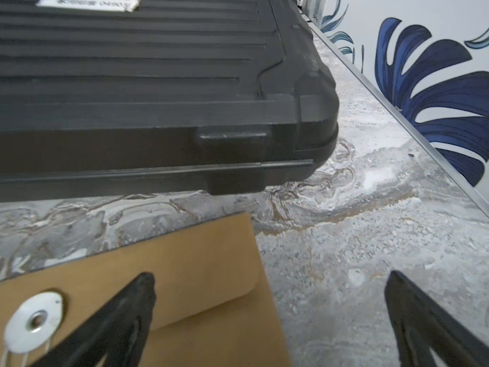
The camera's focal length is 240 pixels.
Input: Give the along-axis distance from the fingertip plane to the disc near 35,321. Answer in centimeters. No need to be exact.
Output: 1 cm
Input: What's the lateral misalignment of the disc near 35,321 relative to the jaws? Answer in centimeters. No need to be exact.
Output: Left by 13 cm
